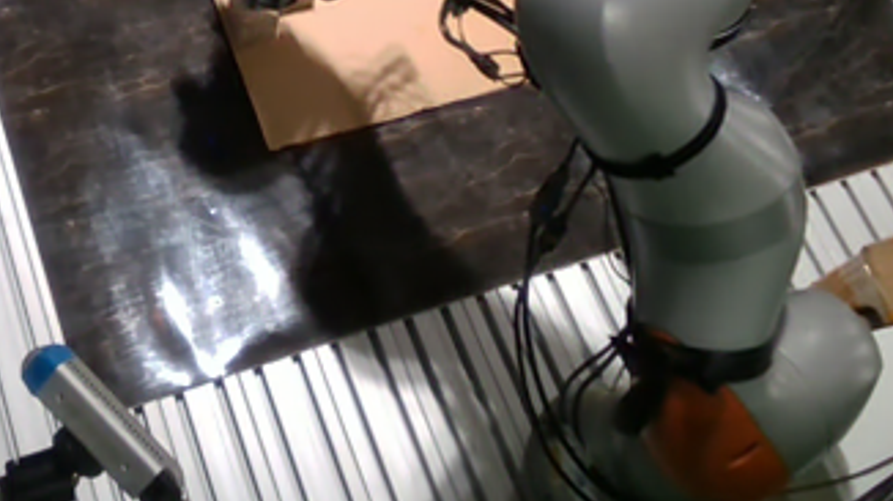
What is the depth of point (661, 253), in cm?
92.6
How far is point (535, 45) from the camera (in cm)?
84.2
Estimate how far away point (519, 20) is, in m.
0.85
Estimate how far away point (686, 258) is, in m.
0.91
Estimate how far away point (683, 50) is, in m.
0.82
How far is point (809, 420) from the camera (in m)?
0.94
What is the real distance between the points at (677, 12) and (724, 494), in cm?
38.8
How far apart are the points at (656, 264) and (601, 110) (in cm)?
16.0
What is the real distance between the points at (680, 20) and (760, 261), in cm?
20.7
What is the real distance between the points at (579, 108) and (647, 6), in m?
0.09
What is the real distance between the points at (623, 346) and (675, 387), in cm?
6.1
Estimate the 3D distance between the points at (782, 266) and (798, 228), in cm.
3.1
